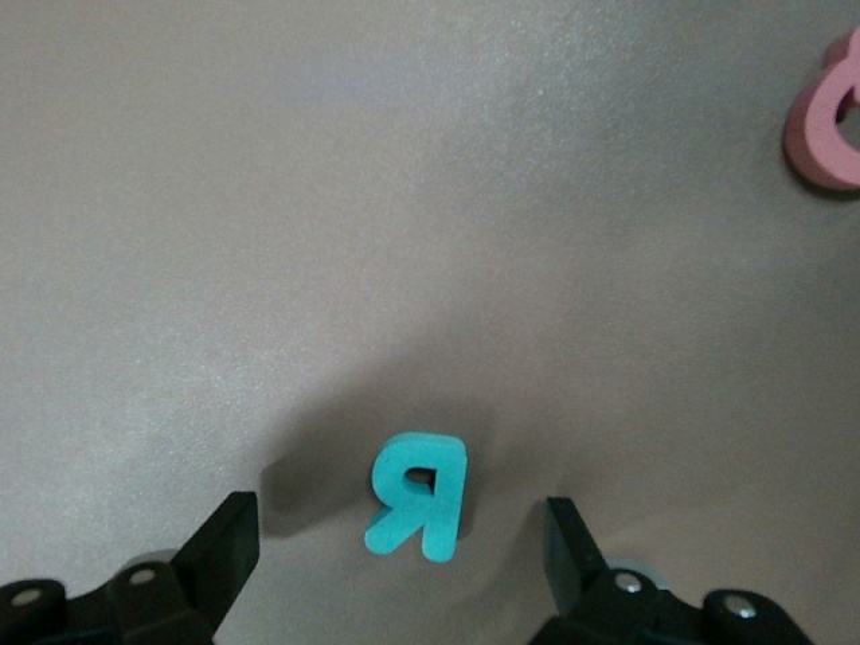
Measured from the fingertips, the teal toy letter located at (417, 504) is 2.6 centimeters away.
